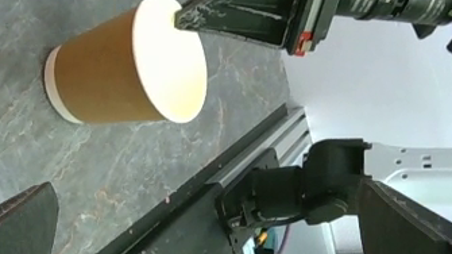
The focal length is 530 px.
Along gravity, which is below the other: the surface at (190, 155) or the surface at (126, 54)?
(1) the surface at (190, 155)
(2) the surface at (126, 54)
(1)
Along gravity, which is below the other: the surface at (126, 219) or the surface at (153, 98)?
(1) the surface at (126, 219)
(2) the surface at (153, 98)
(1)
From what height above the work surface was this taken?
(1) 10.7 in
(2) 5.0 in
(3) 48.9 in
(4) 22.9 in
(1)
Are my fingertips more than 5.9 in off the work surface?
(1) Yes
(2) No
(1)
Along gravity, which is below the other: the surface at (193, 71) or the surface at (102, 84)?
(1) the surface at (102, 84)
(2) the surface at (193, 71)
(1)
